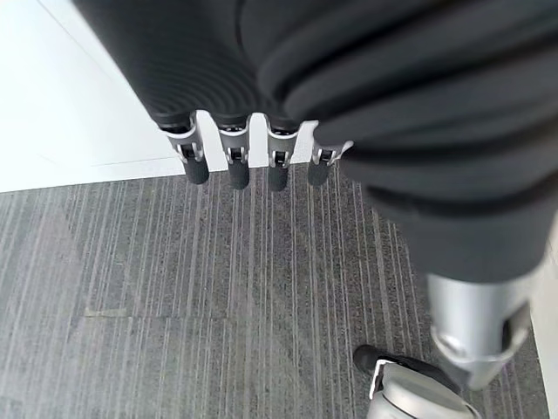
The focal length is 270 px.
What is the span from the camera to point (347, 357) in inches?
23.11

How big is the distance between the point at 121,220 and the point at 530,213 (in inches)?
35.57

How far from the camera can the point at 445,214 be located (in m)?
0.069

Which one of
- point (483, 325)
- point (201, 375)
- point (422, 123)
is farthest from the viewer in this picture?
point (201, 375)

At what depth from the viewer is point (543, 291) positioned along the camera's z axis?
48.8 centimetres

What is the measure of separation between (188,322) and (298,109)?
0.709 m

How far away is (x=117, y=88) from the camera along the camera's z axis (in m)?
0.499

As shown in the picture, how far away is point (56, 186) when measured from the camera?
876 millimetres

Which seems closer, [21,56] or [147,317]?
[21,56]

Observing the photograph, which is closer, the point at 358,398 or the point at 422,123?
the point at 422,123

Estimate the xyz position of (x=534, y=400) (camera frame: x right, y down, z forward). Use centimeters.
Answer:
(46.5, 32.4, 49.8)

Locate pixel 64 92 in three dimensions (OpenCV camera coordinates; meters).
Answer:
(-0.416, -0.252, 0.510)

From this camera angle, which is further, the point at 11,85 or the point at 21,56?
the point at 11,85

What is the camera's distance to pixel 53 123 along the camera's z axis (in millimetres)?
597

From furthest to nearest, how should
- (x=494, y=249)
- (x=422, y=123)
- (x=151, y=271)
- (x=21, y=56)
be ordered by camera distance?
(x=151, y=271) → (x=21, y=56) → (x=494, y=249) → (x=422, y=123)

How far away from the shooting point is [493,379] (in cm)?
52.2

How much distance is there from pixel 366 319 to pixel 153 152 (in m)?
0.656

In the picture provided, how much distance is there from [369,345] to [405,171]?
23.84 inches

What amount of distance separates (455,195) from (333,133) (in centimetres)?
3.2

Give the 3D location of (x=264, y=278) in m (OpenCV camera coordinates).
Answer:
(-0.051, 0.131, 0.673)

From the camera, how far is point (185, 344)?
668mm

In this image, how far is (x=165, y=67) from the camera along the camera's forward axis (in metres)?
0.071

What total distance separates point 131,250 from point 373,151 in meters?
0.835
